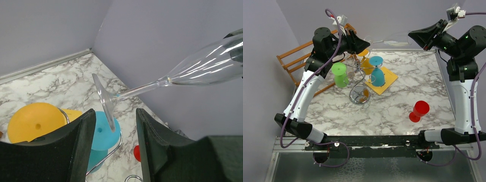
**I'm trying to figure out if the surface at column 21, row 170 or the surface at column 220, row 51 is closer to the camera. Which?**
the surface at column 21, row 170

**Which of the surface at column 46, row 165 or the surface at column 45, row 86 is the shorter distance from the camera?**
the surface at column 46, row 165

**How far away from the viewer does the surface at column 80, row 31 sit? Give it in cm.**
75.2 cm

**Which is further off, the surface at column 214, row 127 or the surface at column 61, row 103?**
the surface at column 214, row 127

**What is the direct line distance between the surface at column 80, row 31 and the surface at column 220, row 51? Give it in cm.**
70.8 cm

**Say how far the surface at column 45, row 86 is from the surface at column 46, row 165. Give it in cm.**
66.1 cm

